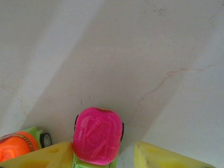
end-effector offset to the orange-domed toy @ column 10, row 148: 50mm left, 5mm up and 4mm back
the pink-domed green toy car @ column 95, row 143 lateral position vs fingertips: 4mm left
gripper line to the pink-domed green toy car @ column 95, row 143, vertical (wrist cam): 10mm up
